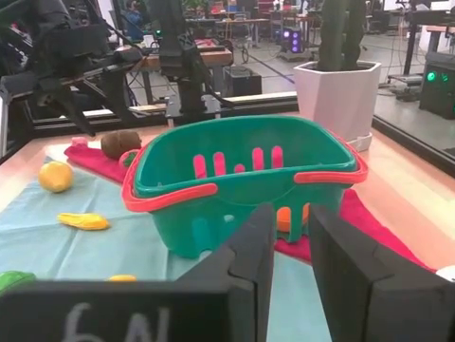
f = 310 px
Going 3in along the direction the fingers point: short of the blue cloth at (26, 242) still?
Yes
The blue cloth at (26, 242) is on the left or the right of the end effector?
Left
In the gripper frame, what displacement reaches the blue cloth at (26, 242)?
11.4in left / 5.9in down / 7.9in forward
